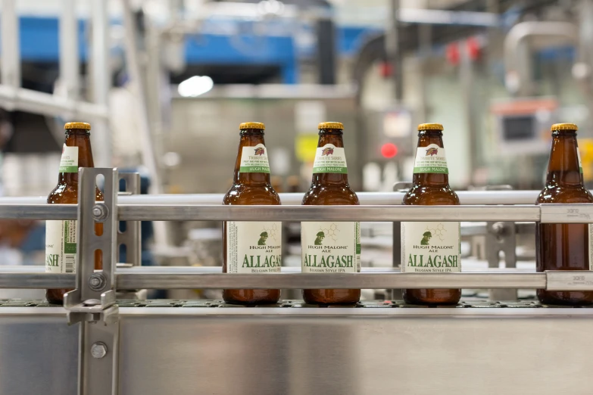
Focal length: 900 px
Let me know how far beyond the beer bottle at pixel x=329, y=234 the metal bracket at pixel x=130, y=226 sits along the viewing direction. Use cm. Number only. 20
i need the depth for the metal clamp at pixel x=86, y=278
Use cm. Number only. 104
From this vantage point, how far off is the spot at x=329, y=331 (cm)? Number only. 104
